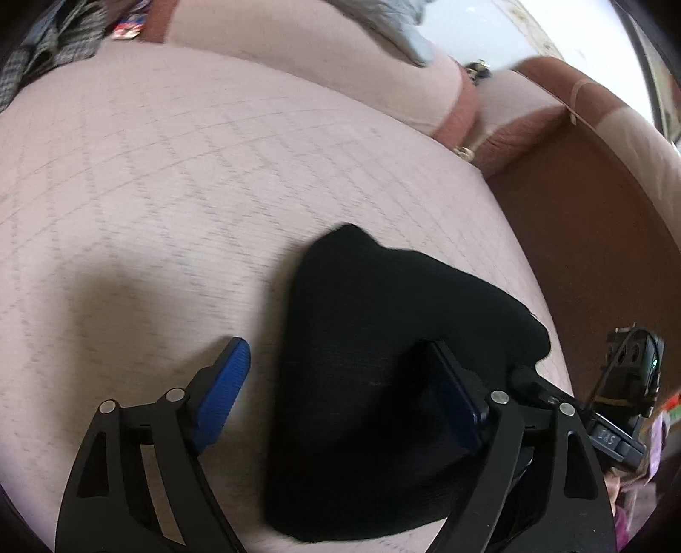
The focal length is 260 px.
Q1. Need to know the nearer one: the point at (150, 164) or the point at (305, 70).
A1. point at (150, 164)

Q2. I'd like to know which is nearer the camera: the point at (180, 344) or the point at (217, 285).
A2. point at (180, 344)

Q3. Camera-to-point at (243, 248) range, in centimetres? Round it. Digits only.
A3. 14

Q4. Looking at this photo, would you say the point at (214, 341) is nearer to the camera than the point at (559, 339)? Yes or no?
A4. Yes.

